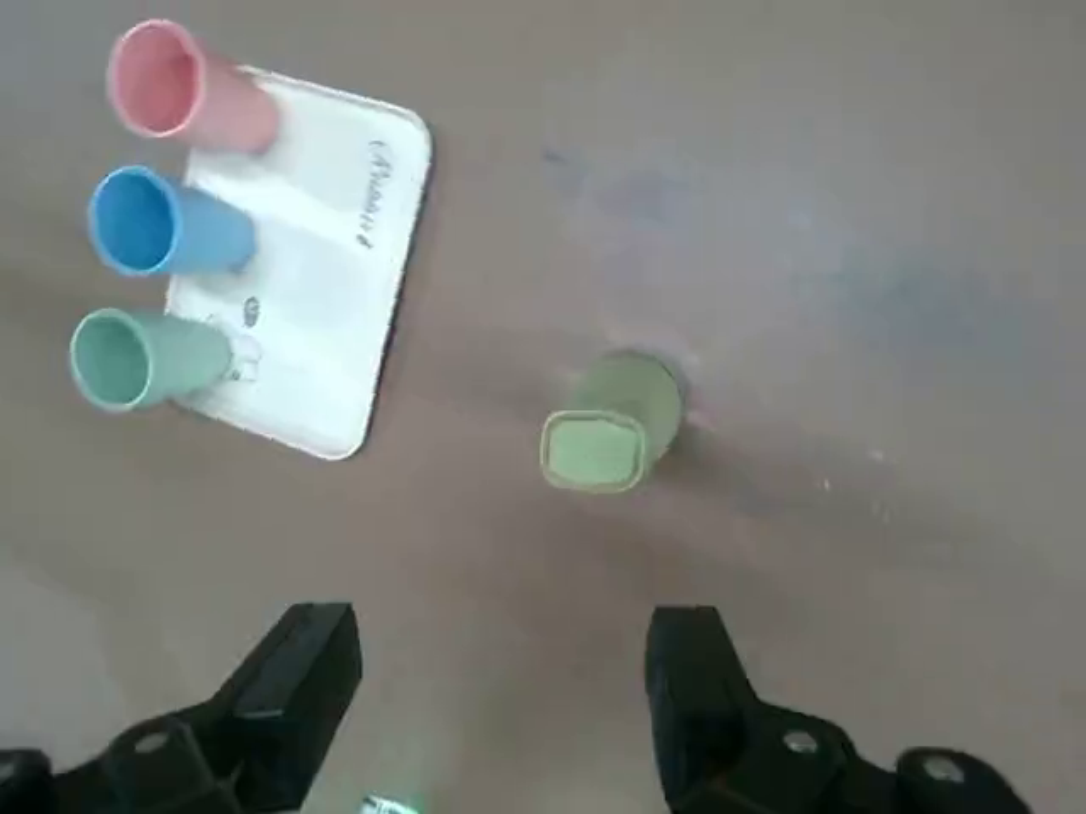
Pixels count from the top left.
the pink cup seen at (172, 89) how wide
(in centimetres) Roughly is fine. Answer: Best guess: 7 cm.
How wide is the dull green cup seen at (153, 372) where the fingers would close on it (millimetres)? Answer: Somewhere near 75 mm.
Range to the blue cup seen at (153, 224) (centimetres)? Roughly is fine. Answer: It's roughly 54 cm from the lens.
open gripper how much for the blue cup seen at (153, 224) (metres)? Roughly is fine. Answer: I'd put it at 0.07 m.
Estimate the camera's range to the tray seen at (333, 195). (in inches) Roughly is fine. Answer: That's 22 in.
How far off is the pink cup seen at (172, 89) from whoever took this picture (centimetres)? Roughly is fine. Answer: It's roughly 51 cm from the lens.
